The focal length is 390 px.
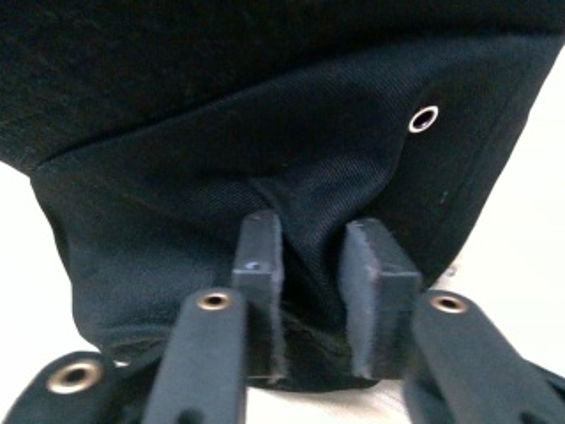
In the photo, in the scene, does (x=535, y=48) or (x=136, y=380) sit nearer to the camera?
(x=136, y=380)

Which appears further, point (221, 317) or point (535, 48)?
point (535, 48)

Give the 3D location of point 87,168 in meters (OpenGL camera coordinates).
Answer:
(-0.046, 0.010, -0.089)

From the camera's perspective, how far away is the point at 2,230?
0.334m

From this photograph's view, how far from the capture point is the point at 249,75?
8.3 cm

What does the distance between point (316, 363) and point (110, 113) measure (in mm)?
91

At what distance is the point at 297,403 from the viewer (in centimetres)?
13.0

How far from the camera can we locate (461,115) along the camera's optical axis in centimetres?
9.3

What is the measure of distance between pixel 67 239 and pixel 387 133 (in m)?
0.109

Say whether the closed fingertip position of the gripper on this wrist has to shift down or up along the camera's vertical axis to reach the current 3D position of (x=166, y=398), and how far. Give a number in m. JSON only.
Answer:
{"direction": "down", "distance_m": 0.018}

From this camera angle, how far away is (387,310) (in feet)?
0.241

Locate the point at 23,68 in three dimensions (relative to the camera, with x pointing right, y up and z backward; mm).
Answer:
(-63, 35, -91)

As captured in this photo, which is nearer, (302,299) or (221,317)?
(221,317)

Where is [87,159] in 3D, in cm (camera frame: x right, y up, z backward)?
(-4.5, 1.2, -8.7)

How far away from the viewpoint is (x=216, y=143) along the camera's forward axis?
0.087 meters

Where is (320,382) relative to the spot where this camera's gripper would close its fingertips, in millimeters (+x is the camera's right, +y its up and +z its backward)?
(6, -48, -9)

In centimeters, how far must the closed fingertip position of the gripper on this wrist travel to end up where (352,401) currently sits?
5.8

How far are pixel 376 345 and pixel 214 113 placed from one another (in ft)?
0.192

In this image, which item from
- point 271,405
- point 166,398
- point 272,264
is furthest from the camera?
point 271,405

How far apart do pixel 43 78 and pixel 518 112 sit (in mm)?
120

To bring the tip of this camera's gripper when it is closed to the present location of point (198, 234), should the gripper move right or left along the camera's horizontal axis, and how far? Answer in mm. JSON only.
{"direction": "left", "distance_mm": 29}

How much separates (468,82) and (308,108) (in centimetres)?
3.7

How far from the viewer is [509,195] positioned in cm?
20.2

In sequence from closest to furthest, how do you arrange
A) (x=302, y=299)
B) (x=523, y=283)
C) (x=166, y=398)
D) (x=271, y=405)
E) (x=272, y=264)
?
(x=166, y=398)
(x=272, y=264)
(x=302, y=299)
(x=271, y=405)
(x=523, y=283)

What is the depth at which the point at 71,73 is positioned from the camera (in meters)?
0.084

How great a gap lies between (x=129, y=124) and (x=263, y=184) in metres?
0.033

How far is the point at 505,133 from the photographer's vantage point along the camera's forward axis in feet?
0.360
